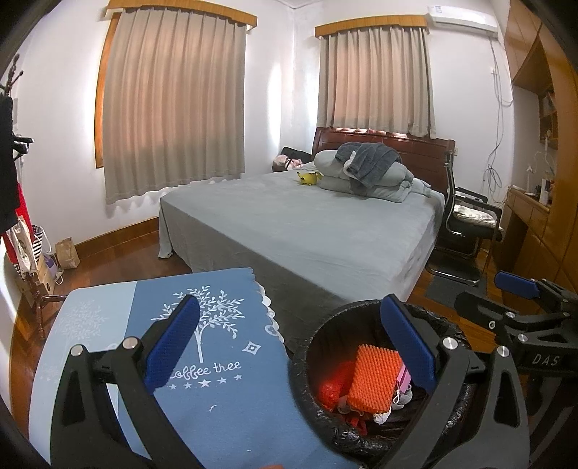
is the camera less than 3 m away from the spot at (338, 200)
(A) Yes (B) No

A

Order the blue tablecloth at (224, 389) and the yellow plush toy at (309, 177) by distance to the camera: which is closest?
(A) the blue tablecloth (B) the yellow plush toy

A

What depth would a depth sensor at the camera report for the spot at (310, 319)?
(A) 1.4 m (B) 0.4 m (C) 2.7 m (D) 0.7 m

D

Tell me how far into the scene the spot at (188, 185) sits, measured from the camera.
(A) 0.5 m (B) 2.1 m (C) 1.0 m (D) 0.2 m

B

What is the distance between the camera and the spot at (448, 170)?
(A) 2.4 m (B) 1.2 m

B

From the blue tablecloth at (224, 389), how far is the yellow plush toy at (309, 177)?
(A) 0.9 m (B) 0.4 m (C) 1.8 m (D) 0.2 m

C

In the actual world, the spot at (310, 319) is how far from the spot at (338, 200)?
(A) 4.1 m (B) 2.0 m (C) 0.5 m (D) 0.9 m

D

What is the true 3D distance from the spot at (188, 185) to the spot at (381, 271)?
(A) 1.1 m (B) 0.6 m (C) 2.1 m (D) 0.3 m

C

